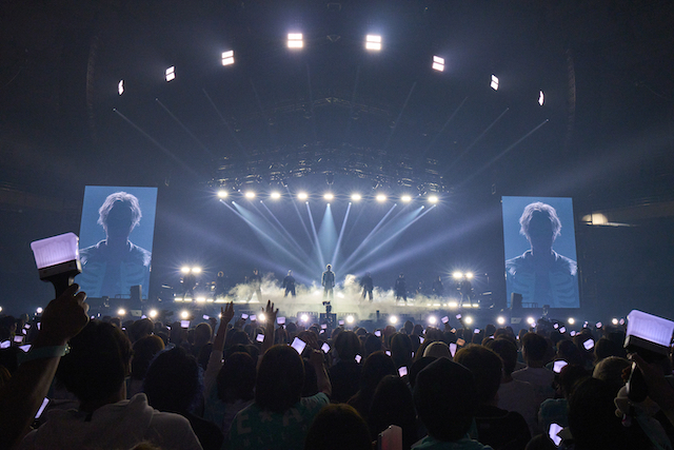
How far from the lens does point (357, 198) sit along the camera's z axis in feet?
70.3

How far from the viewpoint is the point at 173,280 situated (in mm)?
20500

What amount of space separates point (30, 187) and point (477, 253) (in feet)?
74.9

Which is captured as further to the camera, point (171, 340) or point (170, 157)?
point (170, 157)

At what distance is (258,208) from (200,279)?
17.1 feet

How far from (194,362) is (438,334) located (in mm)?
4047

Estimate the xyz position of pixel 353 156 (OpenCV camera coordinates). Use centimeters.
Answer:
(71, -296, 1703)

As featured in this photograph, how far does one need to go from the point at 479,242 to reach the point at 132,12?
1948cm

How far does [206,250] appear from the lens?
22094 mm

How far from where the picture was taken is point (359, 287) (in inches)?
910

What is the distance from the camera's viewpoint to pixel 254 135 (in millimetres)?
16781

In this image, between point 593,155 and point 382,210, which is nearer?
point 593,155

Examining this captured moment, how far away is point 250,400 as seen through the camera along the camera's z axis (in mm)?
2846

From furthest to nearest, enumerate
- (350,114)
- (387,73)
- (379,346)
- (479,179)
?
(479,179) → (350,114) → (387,73) → (379,346)

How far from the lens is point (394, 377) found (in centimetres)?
255

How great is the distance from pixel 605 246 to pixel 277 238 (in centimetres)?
1769

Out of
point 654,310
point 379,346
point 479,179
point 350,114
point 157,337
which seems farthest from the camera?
point 479,179

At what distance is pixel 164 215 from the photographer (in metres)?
21.1

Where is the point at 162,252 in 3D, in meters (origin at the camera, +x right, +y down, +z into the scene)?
(-9.28, 1.46, 20.97)

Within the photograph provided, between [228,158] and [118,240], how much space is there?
612 centimetres

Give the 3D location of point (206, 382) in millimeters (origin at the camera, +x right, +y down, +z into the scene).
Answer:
(-976, 1177, 2955)

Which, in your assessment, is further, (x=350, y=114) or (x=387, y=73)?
(x=350, y=114)

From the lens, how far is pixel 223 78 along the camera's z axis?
1270 centimetres
